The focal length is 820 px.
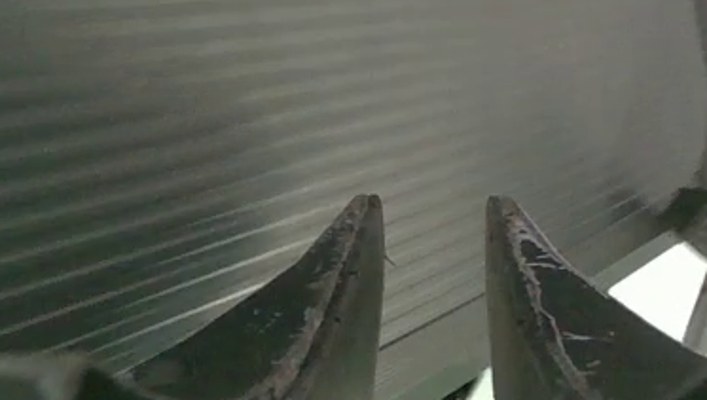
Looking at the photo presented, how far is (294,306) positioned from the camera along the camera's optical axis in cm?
9.4

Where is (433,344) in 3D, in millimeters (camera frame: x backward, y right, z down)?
(-187, 18, 32)

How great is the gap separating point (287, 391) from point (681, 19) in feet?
0.857

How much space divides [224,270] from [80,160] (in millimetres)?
33

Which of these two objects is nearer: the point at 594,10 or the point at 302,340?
the point at 302,340

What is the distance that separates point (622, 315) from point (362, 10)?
0.353 feet

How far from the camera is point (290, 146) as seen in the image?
16.3 centimetres

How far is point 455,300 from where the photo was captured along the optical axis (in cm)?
19.3

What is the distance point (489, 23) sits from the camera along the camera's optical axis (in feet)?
0.679

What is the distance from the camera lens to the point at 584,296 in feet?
0.305

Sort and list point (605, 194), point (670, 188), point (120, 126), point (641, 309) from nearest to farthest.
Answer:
point (120, 126)
point (605, 194)
point (670, 188)
point (641, 309)

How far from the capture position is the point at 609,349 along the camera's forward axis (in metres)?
0.077

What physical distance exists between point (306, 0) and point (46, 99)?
2.24 inches

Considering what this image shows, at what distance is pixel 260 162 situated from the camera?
15.8 cm

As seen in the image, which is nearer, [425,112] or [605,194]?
[425,112]

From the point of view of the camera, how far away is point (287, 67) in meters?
0.163

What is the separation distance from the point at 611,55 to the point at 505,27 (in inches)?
2.14

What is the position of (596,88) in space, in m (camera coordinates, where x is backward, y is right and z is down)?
(-0.240, 0.074, -0.034)

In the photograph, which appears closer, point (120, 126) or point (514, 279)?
point (514, 279)

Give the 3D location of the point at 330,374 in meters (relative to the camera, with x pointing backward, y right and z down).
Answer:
(-0.072, -0.002, 0.015)

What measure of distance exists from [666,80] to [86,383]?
27.0 centimetres

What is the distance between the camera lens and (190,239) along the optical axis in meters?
0.148

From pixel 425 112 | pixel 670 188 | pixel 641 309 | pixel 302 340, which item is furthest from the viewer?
pixel 641 309
